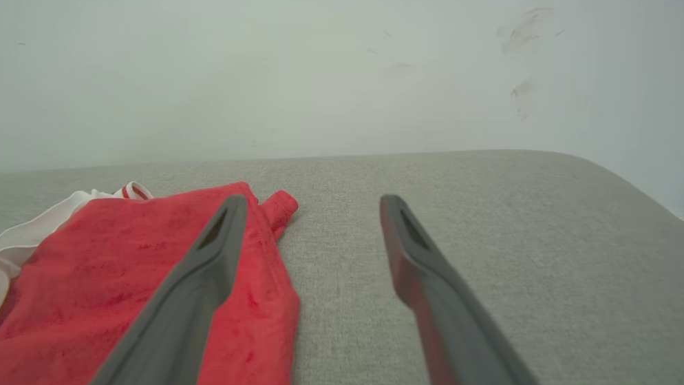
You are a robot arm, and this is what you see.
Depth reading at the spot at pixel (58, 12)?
~494 millimetres.
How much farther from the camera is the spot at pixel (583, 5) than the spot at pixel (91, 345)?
~375 millimetres.
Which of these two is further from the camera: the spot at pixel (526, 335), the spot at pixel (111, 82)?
The spot at pixel (111, 82).
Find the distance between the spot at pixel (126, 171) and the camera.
~418 millimetres.
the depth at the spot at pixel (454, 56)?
~563 millimetres.
